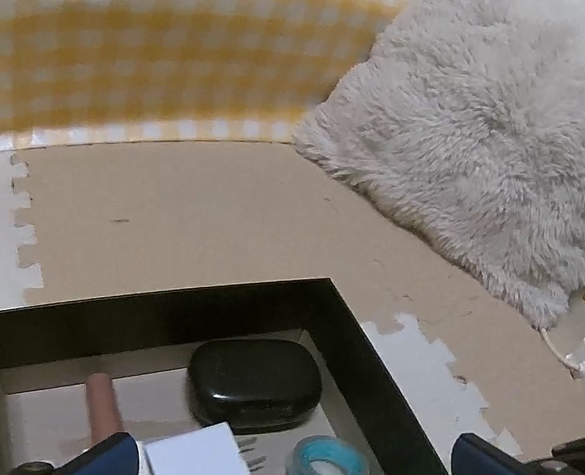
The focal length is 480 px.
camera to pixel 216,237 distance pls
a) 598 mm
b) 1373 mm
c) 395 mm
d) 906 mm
c) 395 mm
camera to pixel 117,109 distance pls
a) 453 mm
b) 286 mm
a) 453 mm
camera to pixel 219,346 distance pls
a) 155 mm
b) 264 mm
b) 264 mm
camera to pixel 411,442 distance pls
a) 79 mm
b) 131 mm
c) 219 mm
c) 219 mm
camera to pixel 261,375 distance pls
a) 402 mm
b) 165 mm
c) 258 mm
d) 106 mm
c) 258 mm
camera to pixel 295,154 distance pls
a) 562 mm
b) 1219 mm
a) 562 mm
